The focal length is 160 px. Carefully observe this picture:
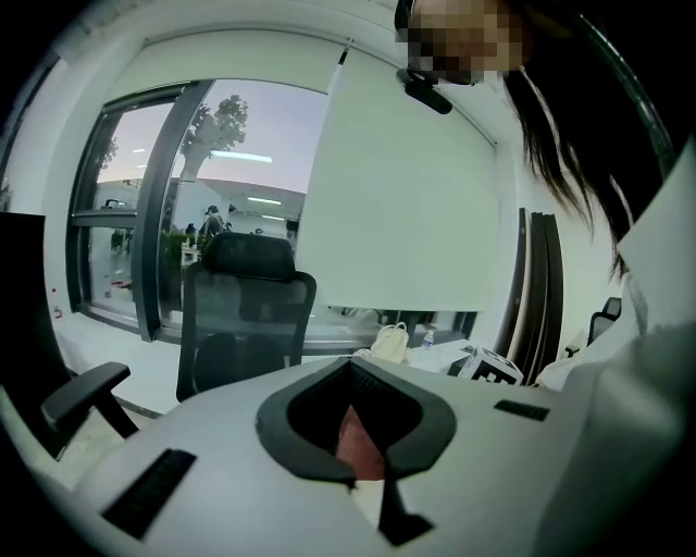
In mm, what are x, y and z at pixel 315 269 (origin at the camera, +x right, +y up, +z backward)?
(-154, 36, -774)

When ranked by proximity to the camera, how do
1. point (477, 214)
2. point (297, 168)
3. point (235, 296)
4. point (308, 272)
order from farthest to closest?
1. point (297, 168)
2. point (477, 214)
3. point (308, 272)
4. point (235, 296)

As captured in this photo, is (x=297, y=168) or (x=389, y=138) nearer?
(x=389, y=138)

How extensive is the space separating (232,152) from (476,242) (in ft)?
13.091

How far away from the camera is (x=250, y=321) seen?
0.537 metres

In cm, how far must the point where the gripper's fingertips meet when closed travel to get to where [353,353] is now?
97.6

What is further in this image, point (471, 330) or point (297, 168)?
point (297, 168)

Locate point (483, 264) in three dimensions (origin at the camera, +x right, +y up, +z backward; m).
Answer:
(1.221, 0.108, -1.236)

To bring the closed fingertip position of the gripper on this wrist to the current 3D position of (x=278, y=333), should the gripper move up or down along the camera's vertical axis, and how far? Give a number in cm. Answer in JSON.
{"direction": "down", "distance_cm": 15.6}

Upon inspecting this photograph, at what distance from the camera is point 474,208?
111.0 centimetres

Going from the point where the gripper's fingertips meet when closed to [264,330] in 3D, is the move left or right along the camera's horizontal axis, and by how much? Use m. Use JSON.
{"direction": "left", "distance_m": 0.312}

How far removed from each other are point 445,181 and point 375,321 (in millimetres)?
1195

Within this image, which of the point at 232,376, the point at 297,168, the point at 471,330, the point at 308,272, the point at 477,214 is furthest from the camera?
the point at 297,168

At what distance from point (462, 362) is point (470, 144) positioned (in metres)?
1.818

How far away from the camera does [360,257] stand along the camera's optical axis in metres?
0.836

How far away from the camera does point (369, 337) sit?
1.140 meters

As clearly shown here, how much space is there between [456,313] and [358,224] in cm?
165.2

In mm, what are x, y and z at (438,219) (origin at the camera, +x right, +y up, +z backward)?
(605, 386, -983)

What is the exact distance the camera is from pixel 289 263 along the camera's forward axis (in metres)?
0.619

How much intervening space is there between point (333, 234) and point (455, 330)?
1786mm

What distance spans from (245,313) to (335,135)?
93.7 centimetres

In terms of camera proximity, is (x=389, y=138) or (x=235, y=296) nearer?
(x=235, y=296)

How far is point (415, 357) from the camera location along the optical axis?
108.3cm

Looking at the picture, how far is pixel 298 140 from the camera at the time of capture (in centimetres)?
247.8

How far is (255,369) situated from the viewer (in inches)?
18.91

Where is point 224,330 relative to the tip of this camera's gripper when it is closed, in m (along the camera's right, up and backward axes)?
(-0.446, -0.136, -0.377)

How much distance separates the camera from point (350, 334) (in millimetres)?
1154
